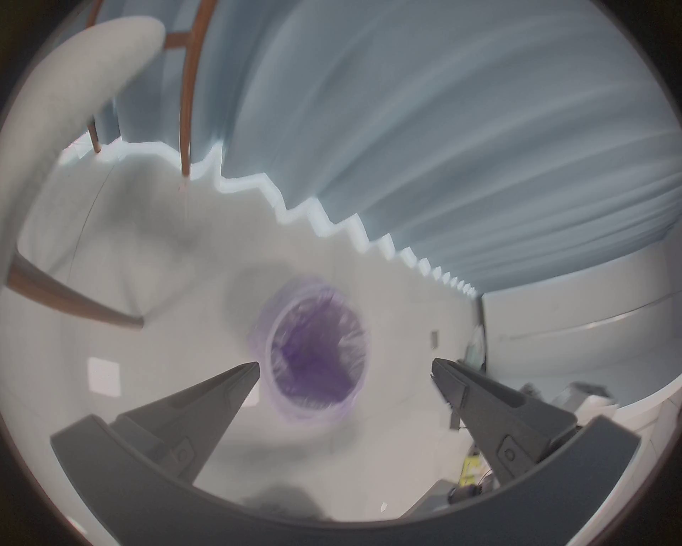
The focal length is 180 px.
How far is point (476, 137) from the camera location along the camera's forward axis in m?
0.271

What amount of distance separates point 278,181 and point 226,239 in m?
0.237

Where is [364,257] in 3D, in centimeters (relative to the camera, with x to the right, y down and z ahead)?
(10.2, -7.1, 80.5)

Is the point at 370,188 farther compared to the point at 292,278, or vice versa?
the point at 292,278

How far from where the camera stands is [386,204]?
0.655m

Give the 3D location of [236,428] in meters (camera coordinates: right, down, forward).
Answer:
(-0.277, 0.411, 0.353)

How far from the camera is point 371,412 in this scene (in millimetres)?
646

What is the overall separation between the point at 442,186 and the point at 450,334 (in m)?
1.258

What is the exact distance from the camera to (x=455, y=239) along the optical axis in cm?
81.5

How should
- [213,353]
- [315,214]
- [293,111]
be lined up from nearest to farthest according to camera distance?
[293,111] → [213,353] → [315,214]

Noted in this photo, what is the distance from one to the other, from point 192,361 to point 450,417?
5.731ft

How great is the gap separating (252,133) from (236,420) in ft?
2.383

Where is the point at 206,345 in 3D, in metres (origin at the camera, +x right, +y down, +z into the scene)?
(-0.335, 0.178, 0.373)

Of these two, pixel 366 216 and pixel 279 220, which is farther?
pixel 366 216

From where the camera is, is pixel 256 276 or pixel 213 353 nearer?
pixel 213 353

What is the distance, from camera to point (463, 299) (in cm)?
171.1

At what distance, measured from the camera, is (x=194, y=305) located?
376mm

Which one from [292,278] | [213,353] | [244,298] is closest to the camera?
[213,353]

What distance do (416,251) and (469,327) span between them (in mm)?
1405

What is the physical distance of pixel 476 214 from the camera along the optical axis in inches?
23.34

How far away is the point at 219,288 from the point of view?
1.397 feet

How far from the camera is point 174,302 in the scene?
1.135 ft

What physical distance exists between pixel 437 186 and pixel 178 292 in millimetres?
789
